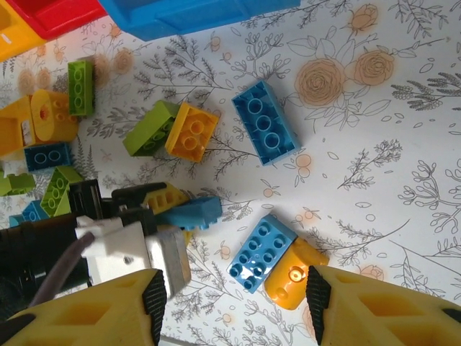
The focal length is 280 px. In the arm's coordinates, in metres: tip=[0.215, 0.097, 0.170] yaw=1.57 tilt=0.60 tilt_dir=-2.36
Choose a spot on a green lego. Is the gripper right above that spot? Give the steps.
Green lego: at (148, 137)
Spot straight below the gripper: (316, 209)
Gap right in the picture ≈ -0.150 m
Gap up in the picture ≈ 0.068 m
Picture right, in the arm's axes = (cos(yaw), sin(yaw)) = (cos(1.57), sin(1.57)) = (0.001, 1.000)
Picture up, in the arm's axes = (-sin(yaw), cos(yaw)) = (-1.000, 0.001)
Move = gap right × picture right + gap up × picture up = -0.150 × (0.001, 1.000) + 0.068 × (-1.000, 0.001) = (-0.068, -0.150) m
New position = tip + move = (0.215, 0.097) + (-0.068, -0.150) = (0.147, -0.053) m
Length of the move = √((-0.068)² + (-0.150)²) = 0.165 m
Lined up (within 0.02 m)? 0.165 ≥ 0.02, so no
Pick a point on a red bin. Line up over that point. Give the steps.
Red bin: at (52, 18)
Spot straight below the gripper: (316, 209)
Gap right in the picture ≈ -0.271 m
Gap up in the picture ≈ 0.205 m
Picture right, in the arm's axes = (cos(yaw), sin(yaw)) = (cos(1.57), sin(1.57)) = (0.001, 1.000)
Picture up, in the arm's axes = (-sin(yaw), cos(yaw)) = (-1.000, 0.001)
Move = gap right × picture right + gap up × picture up = -0.271 × (0.001, 1.000) + 0.205 × (-1.000, 0.001) = (-0.205, -0.271) m
New position = tip + move = (0.215, 0.097) + (-0.205, -0.271) = (0.010, -0.174) m
Length of the move = √((-0.205)² + (-0.271)²) = 0.340 m
Lined up already (within 0.02 m)? 0.340 ≥ 0.02, so no
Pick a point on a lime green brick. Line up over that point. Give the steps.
Lime green brick: at (13, 185)
Spot straight below the gripper: (316, 209)
Gap right in the picture ≈ -0.393 m
Gap up in the picture ≈ 0.018 m
Picture right, in the arm's axes = (cos(yaw), sin(yaw)) = (cos(1.57), sin(1.57)) = (0.001, 1.000)
Picture up, in the arm's axes = (-sin(yaw), cos(yaw)) = (-1.000, 0.001)
Move = gap right × picture right + gap up × picture up = -0.393 × (0.001, 1.000) + 0.018 × (-1.000, 0.001) = (-0.018, -0.393) m
New position = tip + move = (0.215, 0.097) + (-0.018, -0.393) = (0.197, -0.296) m
Length of the move = √((-0.018)² + (-0.393)²) = 0.393 m
Lined up already (within 0.02 m)? 0.393 ≥ 0.02, so no
